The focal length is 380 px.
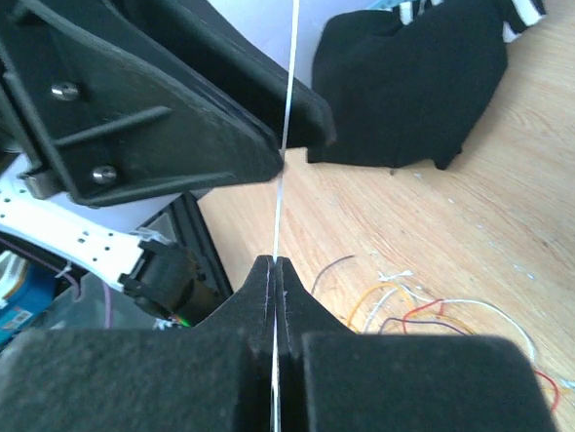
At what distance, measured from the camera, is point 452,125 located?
1.665 ft

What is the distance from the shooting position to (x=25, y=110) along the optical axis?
121 millimetres

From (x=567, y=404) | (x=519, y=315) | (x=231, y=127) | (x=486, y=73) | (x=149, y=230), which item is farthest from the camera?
(x=149, y=230)

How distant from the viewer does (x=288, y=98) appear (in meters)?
0.116

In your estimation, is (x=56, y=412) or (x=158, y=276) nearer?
(x=56, y=412)

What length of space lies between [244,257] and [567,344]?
1.375 ft

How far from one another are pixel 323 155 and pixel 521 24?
34.6 cm

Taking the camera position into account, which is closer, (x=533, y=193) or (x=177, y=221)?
(x=533, y=193)

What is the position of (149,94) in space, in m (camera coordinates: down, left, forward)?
(-0.034, 0.039, 0.107)

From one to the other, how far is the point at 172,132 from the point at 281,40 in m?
0.681

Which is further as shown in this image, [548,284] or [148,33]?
[548,284]

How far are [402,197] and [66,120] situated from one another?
1.513ft

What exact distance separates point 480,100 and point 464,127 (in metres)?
0.044

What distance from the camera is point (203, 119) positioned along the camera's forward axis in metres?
0.101

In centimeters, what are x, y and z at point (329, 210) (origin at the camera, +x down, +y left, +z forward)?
(-0.9, -6.4, 57.6)

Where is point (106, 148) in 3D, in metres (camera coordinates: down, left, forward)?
(-0.023, 0.062, 0.130)

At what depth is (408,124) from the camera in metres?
0.546

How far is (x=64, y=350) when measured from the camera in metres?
0.032

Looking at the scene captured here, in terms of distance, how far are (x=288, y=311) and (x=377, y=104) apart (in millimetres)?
531

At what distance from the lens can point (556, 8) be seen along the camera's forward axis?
23.38 inches

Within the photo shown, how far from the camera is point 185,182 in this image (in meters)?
0.115

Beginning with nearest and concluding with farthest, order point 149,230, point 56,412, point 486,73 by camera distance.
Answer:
1. point 56,412
2. point 486,73
3. point 149,230

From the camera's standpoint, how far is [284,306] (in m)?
0.092
